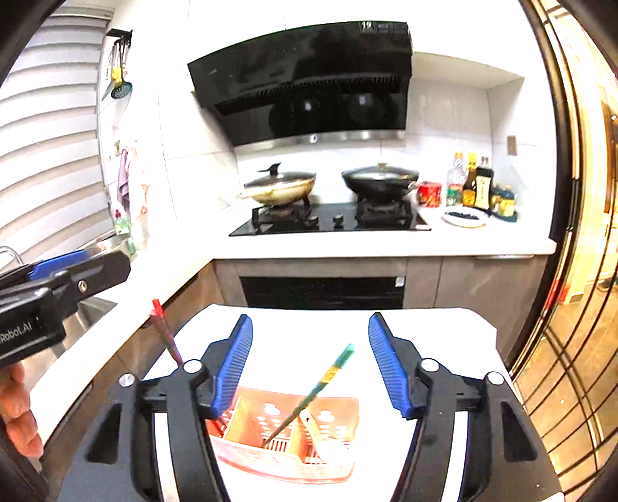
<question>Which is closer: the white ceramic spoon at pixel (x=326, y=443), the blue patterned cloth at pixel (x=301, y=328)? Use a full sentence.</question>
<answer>Of the white ceramic spoon at pixel (x=326, y=443) and the blue patterned cloth at pixel (x=301, y=328), nearest the camera position is the white ceramic spoon.</answer>
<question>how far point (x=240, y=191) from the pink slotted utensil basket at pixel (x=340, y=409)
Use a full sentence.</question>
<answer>Between point (x=240, y=191) and the pink slotted utensil basket at pixel (x=340, y=409), the distance is 51.2 inches.</answer>
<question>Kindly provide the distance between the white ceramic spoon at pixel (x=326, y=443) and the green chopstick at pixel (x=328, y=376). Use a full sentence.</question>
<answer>The distance of the white ceramic spoon at pixel (x=326, y=443) from the green chopstick at pixel (x=328, y=376) is about 5.4 inches.</answer>
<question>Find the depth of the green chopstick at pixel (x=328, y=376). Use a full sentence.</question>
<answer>Relative to the camera, the green chopstick at pixel (x=328, y=376) sits at a depth of 6.3 inches.</answer>
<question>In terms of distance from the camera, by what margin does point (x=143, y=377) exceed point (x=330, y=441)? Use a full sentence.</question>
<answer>From the camera, point (x=143, y=377) is more distant than point (x=330, y=441) by 10.0 inches.</answer>
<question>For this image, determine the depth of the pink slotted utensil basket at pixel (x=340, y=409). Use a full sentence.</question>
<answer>Along the camera's viewing axis, the pink slotted utensil basket at pixel (x=340, y=409) is 7.7 inches out.</answer>
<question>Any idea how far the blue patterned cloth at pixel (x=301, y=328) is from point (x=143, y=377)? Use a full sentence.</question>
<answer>The estimated distance from point (x=143, y=377) to the blue patterned cloth at pixel (x=301, y=328) is 18.5 inches.</answer>
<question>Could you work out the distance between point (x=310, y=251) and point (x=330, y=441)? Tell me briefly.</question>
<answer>The distance separating point (x=310, y=251) and point (x=330, y=441) is roughly 22.8 inches.</answer>
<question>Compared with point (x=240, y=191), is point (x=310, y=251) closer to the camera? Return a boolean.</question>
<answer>True</answer>
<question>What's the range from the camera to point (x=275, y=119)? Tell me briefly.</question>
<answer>The range from the camera to point (x=275, y=119) is 39.4 inches.</answer>
